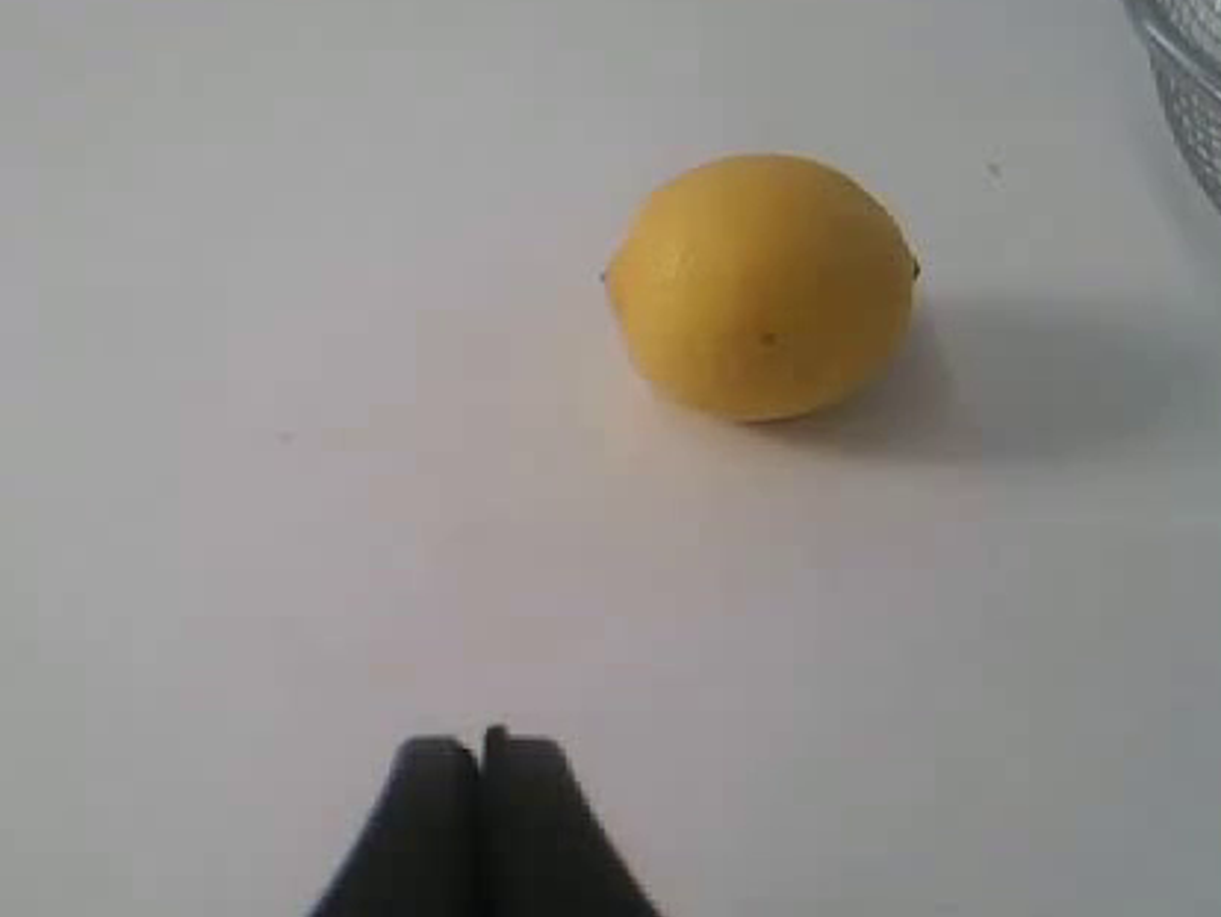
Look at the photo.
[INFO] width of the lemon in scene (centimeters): 6.0
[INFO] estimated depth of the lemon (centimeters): 28.1
